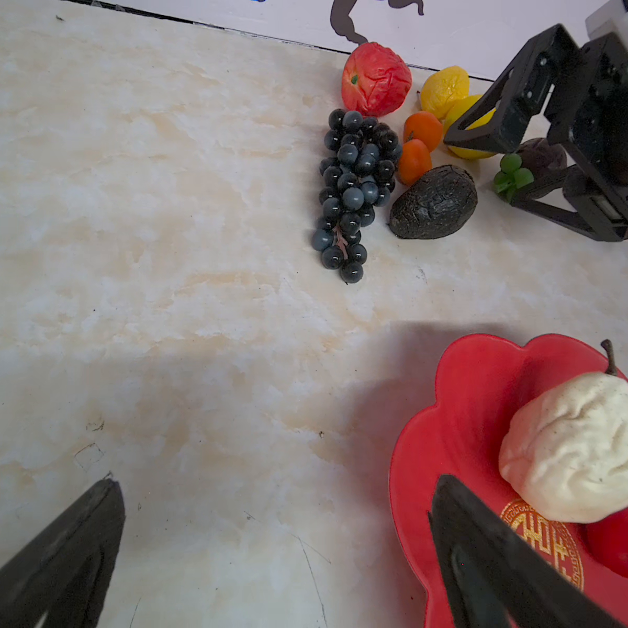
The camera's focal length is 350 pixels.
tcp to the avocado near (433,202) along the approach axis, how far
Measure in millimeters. 247 mm
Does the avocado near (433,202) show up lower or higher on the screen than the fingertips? higher
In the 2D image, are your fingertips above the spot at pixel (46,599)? yes
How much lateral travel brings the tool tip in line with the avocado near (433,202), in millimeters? 141 mm right
